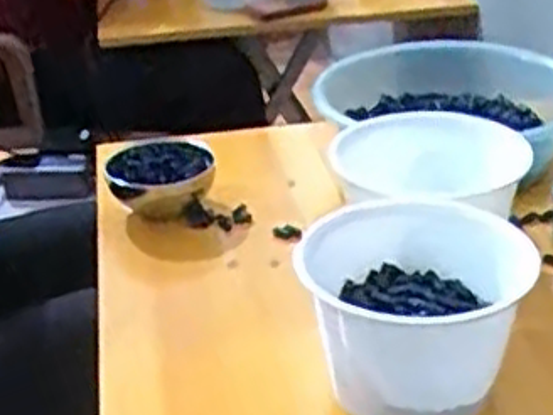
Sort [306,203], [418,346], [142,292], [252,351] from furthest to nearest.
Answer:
[306,203] > [142,292] > [252,351] > [418,346]

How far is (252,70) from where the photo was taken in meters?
1.98

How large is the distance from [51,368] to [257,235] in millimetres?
252

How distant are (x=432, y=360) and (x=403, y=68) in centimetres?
56.7

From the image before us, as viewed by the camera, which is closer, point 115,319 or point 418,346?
point 418,346

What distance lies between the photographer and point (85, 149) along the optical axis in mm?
1720

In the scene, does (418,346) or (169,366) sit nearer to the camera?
(418,346)

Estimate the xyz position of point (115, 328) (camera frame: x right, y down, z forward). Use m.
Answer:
(-0.161, 0.120, 1.006)

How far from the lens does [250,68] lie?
198.8 cm

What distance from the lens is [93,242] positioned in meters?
1.12

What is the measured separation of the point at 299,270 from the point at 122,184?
0.36 m

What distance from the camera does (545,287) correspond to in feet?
3.31

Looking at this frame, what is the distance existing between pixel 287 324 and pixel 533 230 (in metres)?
0.27

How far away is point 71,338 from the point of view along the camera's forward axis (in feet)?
3.38

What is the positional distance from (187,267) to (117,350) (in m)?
0.11

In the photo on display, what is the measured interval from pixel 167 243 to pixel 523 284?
1.478 ft

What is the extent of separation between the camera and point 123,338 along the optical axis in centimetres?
100.3

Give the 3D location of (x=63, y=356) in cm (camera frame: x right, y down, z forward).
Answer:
(-21.9, 15.3, 103.5)

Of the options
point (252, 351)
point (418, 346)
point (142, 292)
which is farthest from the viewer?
point (142, 292)

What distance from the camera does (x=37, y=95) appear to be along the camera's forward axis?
2180 millimetres

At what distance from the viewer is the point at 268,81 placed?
2.01 meters

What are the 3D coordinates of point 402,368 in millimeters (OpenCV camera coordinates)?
(86, 110, 693)

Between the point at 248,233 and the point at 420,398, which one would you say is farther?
the point at 248,233
